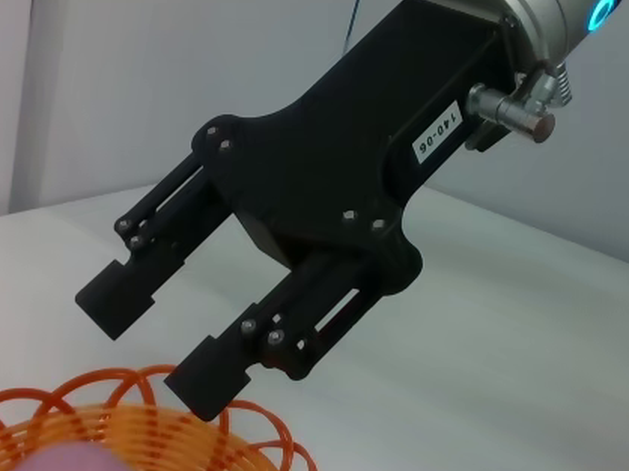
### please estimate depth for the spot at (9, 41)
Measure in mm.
555 millimeters

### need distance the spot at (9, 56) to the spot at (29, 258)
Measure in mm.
121 millimeters

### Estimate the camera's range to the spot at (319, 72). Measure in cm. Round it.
90 centimeters

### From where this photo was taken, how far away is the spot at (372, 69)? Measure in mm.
265 millimeters

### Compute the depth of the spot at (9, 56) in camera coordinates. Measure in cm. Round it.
56 centimeters

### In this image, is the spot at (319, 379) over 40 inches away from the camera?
no

